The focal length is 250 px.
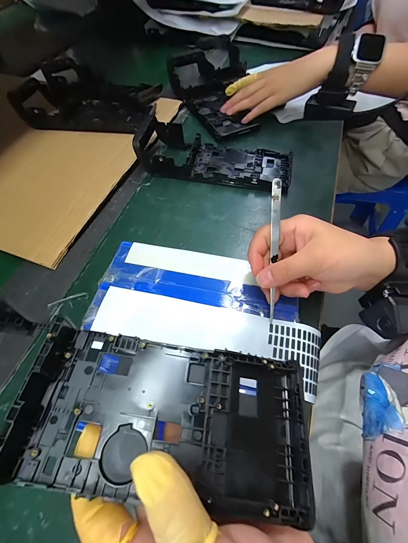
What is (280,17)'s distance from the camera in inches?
22.06

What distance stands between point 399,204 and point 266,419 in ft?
3.01

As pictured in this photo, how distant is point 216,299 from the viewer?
0.26m

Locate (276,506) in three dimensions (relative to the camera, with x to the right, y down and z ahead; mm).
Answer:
(33, 108, 116)

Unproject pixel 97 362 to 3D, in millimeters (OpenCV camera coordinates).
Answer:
(-63, 54, 148)

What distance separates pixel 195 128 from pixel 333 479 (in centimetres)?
51.0

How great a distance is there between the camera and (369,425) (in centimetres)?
20.0

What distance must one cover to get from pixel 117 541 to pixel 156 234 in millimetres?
262

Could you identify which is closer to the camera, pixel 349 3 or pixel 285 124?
pixel 285 124

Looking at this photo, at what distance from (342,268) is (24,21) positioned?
133.3 cm

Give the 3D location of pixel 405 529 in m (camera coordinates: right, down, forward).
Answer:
(0.113, 0.146, 0.142)

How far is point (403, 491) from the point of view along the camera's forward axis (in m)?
0.15

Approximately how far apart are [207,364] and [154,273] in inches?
5.81

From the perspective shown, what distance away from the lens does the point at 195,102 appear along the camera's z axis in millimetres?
461

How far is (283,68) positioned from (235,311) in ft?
1.26

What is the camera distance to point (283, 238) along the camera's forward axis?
23.4 centimetres

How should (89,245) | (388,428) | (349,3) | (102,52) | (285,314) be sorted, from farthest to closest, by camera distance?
1. (102,52)
2. (349,3)
3. (89,245)
4. (285,314)
5. (388,428)

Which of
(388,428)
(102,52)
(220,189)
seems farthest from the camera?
(102,52)

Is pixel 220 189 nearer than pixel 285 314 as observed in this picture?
No

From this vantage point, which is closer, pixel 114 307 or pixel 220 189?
pixel 114 307

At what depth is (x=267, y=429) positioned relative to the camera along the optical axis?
138mm

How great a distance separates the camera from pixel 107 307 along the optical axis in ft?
0.84

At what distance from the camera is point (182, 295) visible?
0.26m
